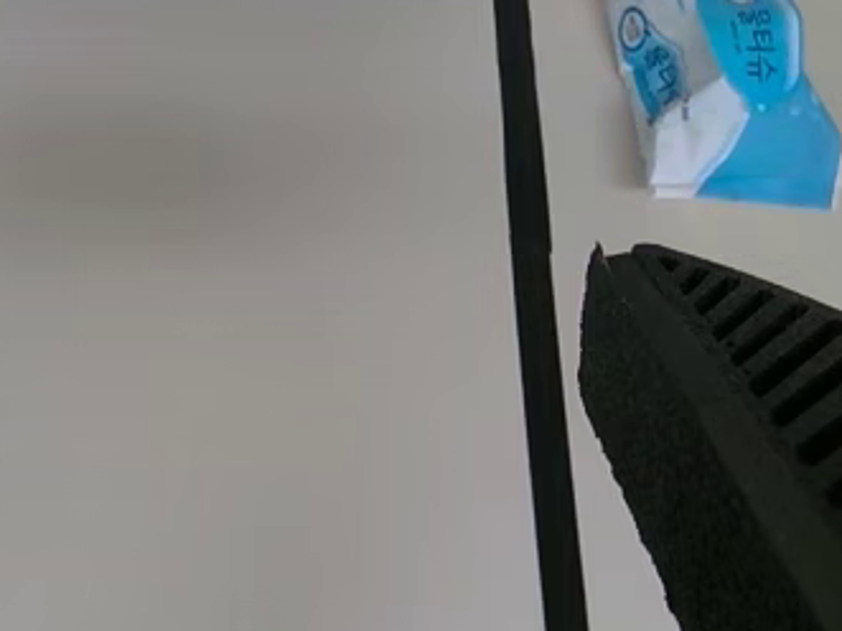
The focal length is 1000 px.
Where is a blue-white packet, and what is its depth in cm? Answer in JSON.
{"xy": [731, 123], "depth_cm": 45.0}
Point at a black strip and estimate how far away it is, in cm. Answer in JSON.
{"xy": [532, 329], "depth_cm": 45.6}
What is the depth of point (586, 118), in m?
0.503
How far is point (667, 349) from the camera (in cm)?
9.3
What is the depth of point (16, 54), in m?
0.517
